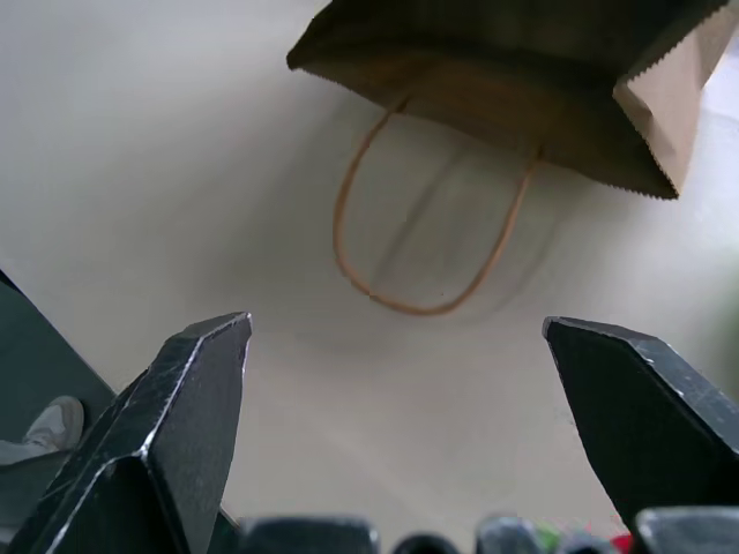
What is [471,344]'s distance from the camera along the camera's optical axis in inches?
8.11

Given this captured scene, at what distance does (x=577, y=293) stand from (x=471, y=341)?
0.055 m

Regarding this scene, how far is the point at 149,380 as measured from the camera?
6.7 cm

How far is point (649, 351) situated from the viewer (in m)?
0.074

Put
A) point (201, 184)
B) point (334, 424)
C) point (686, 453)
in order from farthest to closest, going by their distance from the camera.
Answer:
1. point (201, 184)
2. point (334, 424)
3. point (686, 453)

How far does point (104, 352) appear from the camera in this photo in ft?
0.788

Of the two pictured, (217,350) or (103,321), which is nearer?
(217,350)

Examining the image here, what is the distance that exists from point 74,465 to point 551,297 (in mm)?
200

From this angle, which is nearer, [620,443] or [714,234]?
[620,443]

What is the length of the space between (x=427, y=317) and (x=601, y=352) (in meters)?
0.136

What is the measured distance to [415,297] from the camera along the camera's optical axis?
0.736ft

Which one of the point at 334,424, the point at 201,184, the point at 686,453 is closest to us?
the point at 686,453

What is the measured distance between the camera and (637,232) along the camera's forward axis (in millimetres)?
222

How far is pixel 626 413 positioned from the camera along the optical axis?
0.074m

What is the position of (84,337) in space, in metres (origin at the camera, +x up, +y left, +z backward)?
(-0.033, 0.153, -0.247)

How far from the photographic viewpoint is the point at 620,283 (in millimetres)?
211

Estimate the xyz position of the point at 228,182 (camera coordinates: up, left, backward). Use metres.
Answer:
(0.060, 0.086, -0.287)

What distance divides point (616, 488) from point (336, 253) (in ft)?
0.608

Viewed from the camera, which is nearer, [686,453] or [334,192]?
[686,453]

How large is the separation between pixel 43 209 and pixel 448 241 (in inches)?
10.85

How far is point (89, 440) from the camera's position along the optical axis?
5.9 cm

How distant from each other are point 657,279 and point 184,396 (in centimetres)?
21.8

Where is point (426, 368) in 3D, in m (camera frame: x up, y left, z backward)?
(-0.041, -0.028, -0.204)
